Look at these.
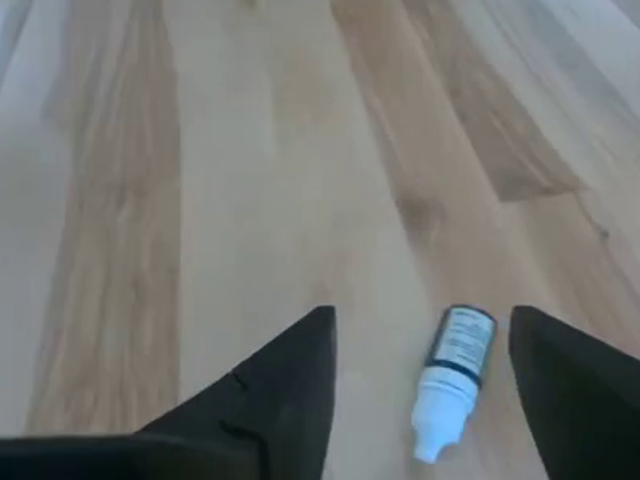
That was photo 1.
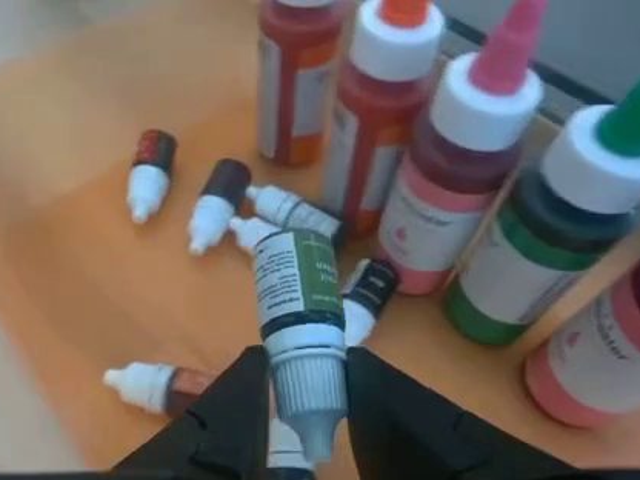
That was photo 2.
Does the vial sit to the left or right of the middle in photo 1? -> Right
